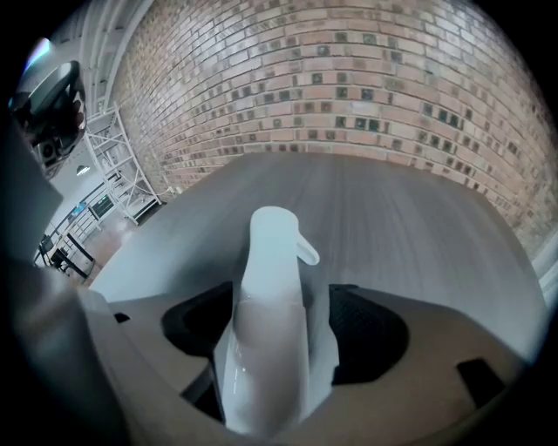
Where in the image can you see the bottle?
(272, 297)

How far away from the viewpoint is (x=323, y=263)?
0.453ft

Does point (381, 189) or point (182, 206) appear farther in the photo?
point (182, 206)

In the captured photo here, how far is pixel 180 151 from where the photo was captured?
3.007 feet

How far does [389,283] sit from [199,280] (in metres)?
0.215

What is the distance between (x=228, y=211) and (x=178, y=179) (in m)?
1.487

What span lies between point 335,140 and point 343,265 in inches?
22.31

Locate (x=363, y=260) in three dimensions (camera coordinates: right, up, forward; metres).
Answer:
(0.096, -0.050, 0.132)

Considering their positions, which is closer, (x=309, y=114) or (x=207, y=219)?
(x=207, y=219)

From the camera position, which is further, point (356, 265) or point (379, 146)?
point (379, 146)

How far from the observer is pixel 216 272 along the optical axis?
144 millimetres

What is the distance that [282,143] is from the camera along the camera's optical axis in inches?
23.84

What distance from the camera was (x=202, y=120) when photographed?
65.8cm

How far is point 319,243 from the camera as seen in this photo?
161mm

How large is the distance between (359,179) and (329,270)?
0.254m

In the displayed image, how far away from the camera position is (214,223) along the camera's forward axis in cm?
21.4

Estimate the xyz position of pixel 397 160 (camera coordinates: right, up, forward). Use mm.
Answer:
(513, 250, 433)

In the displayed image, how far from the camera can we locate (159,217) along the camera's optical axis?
10.08 inches
